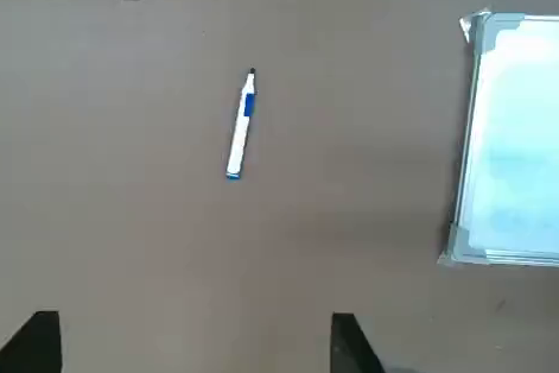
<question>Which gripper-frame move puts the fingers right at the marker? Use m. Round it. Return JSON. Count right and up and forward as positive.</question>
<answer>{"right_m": 0.03, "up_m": 0.09, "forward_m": 0.42}</answer>
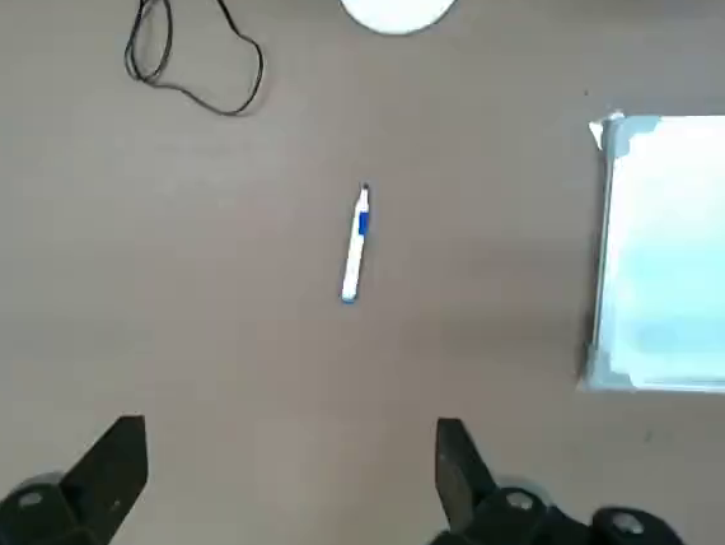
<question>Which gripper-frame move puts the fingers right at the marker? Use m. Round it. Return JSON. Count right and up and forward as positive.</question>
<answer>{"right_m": 0.05, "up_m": 0.06, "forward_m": 0.42}</answer>
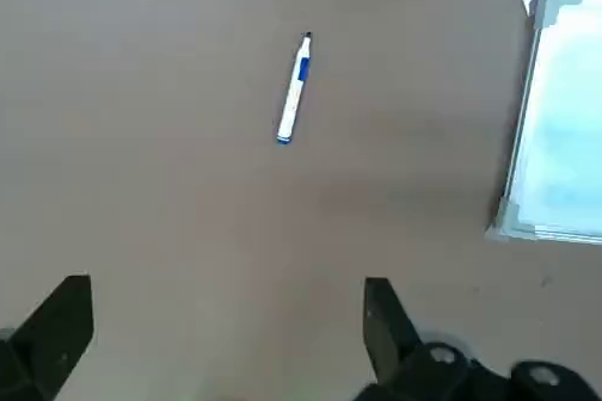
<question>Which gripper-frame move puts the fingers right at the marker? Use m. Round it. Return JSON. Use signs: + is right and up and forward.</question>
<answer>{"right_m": 0.06, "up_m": 0.09, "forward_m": 0.41}</answer>
